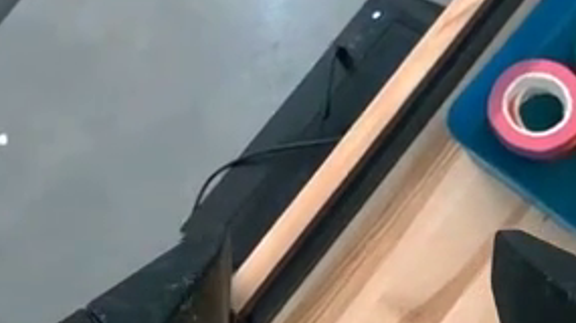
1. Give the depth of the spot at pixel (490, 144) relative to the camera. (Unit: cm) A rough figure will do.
43 cm
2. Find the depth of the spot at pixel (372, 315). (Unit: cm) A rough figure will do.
47 cm
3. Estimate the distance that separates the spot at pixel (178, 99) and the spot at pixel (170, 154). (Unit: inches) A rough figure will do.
5 in
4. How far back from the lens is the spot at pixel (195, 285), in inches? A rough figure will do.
3 in
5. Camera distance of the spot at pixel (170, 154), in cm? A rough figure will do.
153 cm
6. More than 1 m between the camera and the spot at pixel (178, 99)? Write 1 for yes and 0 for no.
1
